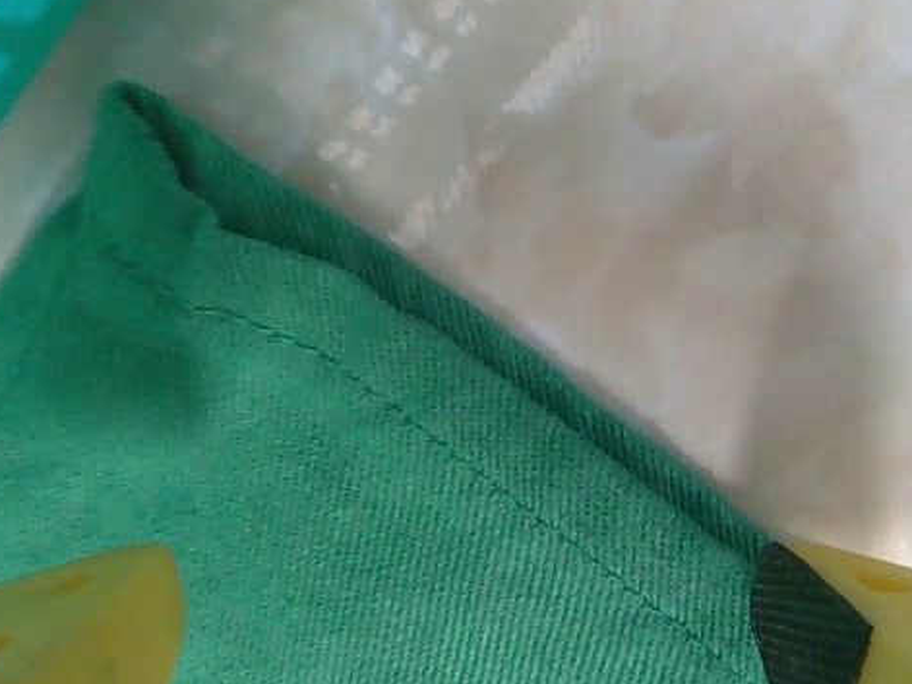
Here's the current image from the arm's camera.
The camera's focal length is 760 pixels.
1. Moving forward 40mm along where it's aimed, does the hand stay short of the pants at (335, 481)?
no
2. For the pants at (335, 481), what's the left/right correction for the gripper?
20mm to the left
